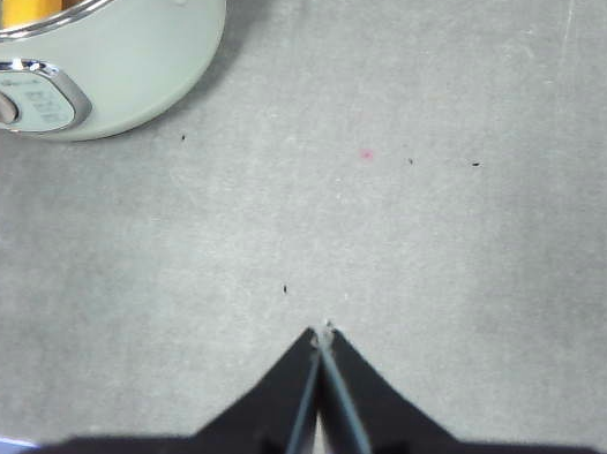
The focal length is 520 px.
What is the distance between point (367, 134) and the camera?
0.44 meters

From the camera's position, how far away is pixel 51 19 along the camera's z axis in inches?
13.15

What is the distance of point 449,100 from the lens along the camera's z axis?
44.5 centimetres

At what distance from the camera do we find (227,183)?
436 mm

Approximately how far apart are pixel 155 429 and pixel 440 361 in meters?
0.21

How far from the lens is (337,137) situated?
44.2cm

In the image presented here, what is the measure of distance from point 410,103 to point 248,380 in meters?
0.27

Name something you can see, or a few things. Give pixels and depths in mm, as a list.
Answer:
- pot (99,51): 362 mm

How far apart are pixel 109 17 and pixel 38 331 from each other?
23.3 centimetres

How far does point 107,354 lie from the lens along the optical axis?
39.1cm

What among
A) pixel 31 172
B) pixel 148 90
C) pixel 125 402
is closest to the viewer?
pixel 125 402

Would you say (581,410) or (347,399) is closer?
(347,399)

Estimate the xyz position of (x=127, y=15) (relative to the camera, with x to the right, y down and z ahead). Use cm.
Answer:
(-11.5, -13.9, 35.3)

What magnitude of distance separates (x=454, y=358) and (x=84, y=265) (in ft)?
0.96

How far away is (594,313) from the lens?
1.200ft

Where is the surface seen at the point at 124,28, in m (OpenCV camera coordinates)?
(-0.120, -0.133, 0.359)

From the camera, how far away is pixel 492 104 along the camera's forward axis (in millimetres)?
440

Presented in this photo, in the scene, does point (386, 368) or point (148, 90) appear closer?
point (386, 368)
